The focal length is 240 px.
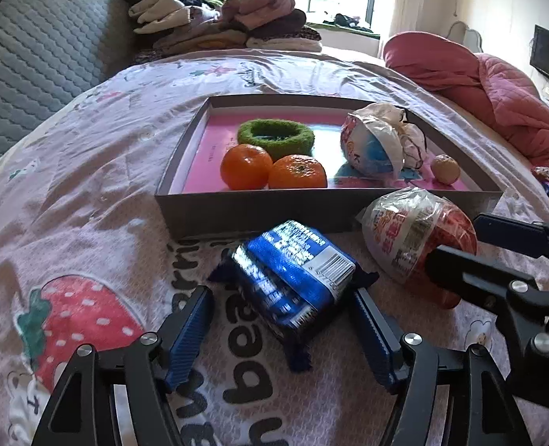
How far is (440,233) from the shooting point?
0.10m

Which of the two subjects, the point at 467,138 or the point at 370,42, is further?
the point at 370,42

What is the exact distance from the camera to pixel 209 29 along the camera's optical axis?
89.3cm

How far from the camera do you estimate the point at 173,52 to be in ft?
3.01

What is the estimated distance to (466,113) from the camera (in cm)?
53.3

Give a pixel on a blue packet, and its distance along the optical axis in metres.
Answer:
(293, 272), 0.105 metres

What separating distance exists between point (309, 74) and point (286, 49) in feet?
2.16

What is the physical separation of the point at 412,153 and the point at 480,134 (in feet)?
1.42

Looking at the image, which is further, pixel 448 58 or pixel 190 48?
pixel 190 48

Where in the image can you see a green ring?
[275,137]

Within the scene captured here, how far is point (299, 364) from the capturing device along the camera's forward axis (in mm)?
95

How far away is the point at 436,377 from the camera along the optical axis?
0.05 meters

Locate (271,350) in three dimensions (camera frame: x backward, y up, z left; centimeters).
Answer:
(-10.2, -6.0, 0.2)

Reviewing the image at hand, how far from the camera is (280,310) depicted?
0.308ft

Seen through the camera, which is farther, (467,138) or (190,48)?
(190,48)

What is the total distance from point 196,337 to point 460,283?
0.11 m

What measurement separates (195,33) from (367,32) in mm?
2348

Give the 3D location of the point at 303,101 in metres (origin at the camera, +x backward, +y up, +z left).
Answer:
(-0.306, 0.171, -0.039)

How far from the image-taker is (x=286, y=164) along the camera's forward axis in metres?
0.15
